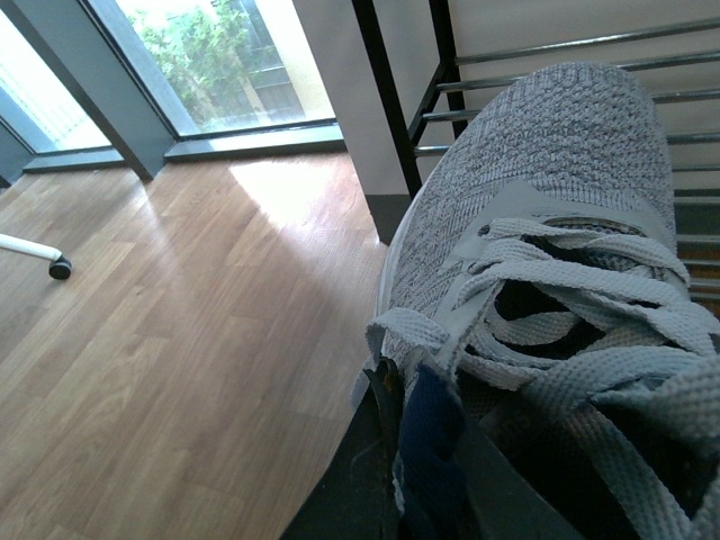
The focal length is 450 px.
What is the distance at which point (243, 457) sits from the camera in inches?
28.23

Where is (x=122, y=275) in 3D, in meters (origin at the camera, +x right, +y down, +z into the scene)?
(-0.643, -0.005, 1.209)

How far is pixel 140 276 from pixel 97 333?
0.605 feet

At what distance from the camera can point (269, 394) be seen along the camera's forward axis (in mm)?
781

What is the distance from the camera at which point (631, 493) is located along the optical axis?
75mm

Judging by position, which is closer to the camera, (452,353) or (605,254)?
(452,353)

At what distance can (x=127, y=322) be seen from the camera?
1.054m

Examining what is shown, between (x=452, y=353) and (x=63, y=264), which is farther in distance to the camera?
(x=63, y=264)

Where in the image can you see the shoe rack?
(385, 95)

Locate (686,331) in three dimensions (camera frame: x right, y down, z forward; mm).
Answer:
(59, 10, 80)

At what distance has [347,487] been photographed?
0.062 metres

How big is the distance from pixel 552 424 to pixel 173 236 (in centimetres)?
131.3

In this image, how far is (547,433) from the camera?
0.266 feet

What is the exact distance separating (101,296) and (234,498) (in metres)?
0.744

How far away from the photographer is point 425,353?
0.078 meters

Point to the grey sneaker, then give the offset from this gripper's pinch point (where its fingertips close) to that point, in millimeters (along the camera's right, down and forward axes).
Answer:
(563, 147), offset (52, -60, 31)

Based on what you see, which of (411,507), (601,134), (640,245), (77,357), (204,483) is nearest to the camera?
(411,507)

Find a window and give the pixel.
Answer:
[226,57]

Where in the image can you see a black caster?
[60,269]

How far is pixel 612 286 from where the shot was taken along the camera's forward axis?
0.086 meters

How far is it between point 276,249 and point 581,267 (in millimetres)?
1005
